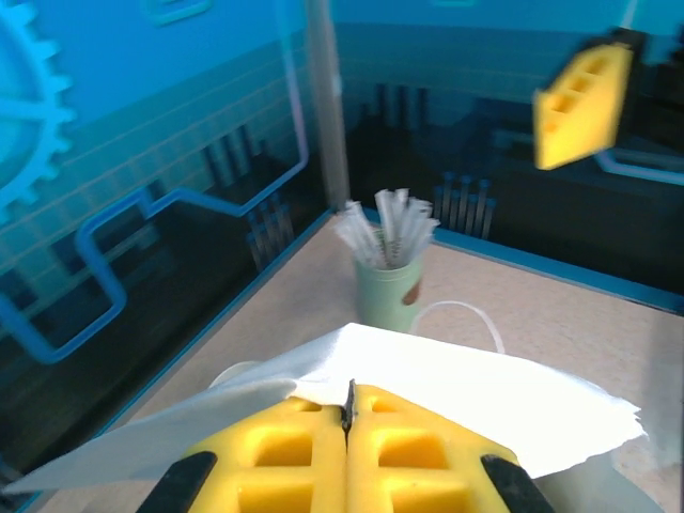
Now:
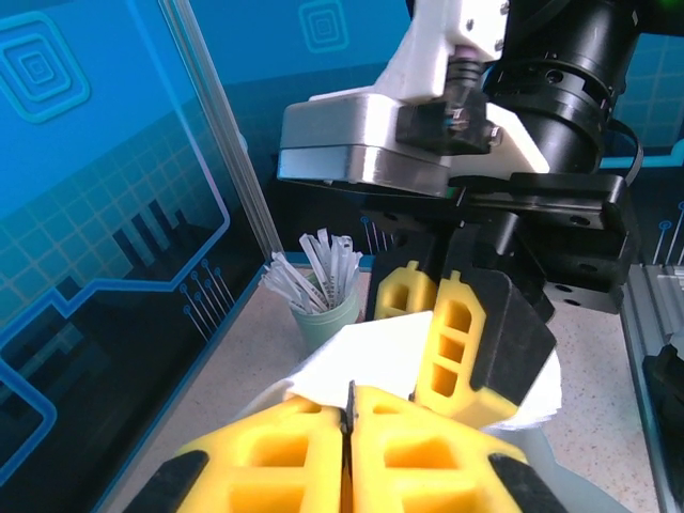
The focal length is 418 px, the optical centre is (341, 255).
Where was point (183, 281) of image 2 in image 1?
[252, 209]
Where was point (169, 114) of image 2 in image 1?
[275, 41]
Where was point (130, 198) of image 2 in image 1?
[224, 117]
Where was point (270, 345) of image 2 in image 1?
[321, 290]
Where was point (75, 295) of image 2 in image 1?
[159, 199]
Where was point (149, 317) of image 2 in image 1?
[216, 236]
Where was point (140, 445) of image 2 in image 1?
[186, 349]
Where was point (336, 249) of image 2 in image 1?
[411, 212]
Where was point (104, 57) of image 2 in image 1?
out of view
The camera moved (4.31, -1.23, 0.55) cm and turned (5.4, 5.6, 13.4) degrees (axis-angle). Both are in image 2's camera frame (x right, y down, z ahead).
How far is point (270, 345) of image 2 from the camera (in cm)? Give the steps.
Match in image 1: (321, 290)
Lens distortion: small
Corrected for the turn = (321, 290) rotated by (-5.4, -5.6, -13.4) degrees = (293, 339)
Shift in x = 293 - 270 = 23 px
Pixels from centre = 293 - 341 = -48 px
Depth = (focal length * move right - pixels from centre * move ahead) / shift = (418 * 4.31 - (-48) * 0.55) / 23 = (1801.58 - (-26.4)) / 23 = 1827.98 / 23 = 79.5 cm
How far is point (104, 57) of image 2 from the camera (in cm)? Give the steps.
Match in image 1: out of view, so can't triangulate
Depth by eye ~ 61.9 cm
